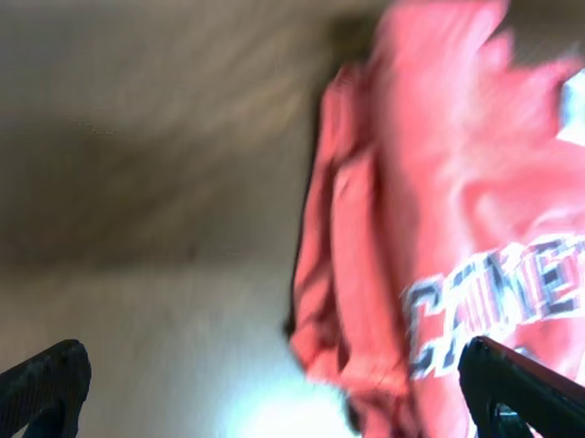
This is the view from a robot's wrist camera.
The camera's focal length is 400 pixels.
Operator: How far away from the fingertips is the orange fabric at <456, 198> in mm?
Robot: My estimate: 153 mm.
